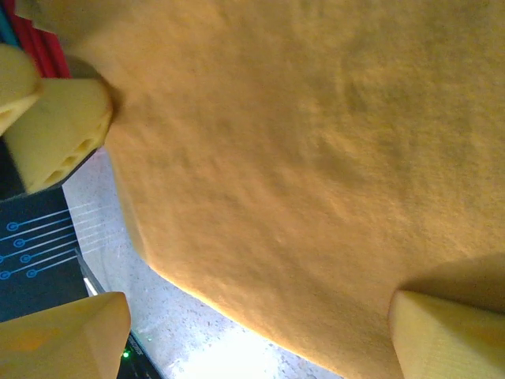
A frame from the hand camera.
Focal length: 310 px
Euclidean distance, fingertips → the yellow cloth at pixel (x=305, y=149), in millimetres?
roughly 52 millimeters
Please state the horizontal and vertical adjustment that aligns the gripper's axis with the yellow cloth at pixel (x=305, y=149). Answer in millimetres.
right: 15 millimeters; up: 40 millimeters
